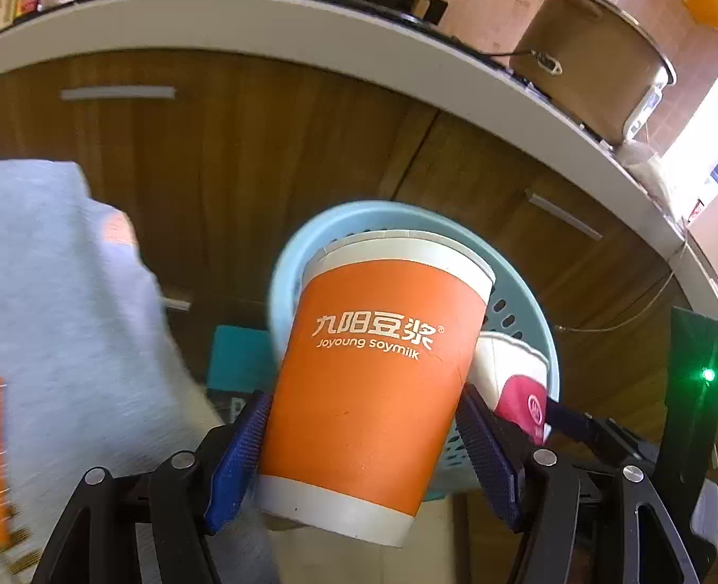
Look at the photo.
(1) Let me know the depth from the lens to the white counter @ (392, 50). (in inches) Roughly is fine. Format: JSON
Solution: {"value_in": 8}
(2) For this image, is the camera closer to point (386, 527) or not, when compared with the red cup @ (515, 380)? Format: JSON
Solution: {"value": true}
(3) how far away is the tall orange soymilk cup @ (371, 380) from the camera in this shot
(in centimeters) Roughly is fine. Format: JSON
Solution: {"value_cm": 9}
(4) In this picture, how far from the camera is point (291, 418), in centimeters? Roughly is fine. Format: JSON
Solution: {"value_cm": 9}
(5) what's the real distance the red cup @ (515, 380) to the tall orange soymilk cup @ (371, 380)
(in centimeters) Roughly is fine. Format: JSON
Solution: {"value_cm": 9}
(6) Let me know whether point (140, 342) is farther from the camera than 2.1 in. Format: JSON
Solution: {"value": true}
